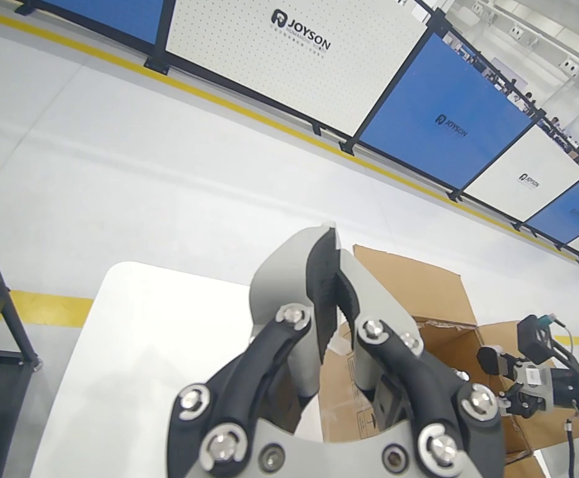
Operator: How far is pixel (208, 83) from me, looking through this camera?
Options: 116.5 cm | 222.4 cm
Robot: 222.4 cm
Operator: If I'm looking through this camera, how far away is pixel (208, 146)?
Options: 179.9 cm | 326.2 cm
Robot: 179.9 cm
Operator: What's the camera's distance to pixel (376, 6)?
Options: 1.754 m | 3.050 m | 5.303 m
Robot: 1.754 m
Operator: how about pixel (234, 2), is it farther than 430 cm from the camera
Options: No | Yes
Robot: No
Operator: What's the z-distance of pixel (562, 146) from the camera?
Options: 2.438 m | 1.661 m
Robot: 2.438 m
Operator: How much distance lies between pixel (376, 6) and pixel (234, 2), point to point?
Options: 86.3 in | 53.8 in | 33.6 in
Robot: 33.6 in
